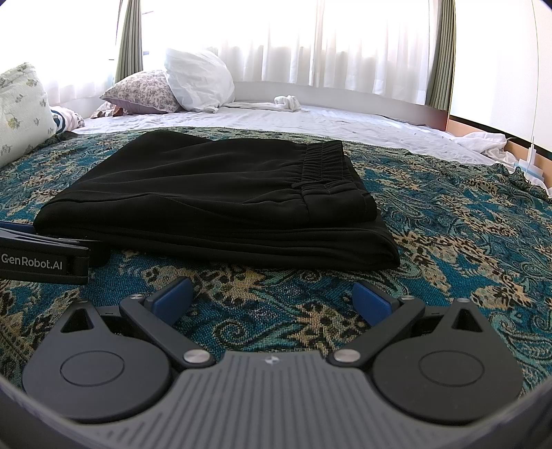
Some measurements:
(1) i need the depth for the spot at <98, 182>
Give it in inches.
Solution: approx. 8.5 in
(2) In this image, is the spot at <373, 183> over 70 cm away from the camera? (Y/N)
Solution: N
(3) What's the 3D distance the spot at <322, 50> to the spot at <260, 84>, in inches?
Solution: approx. 18.8 in
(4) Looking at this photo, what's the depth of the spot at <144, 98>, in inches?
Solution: approx. 39.2 in
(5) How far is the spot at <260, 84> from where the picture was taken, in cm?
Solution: approx. 155.2 cm
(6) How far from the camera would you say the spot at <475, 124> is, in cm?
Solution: approx. 104.3 cm
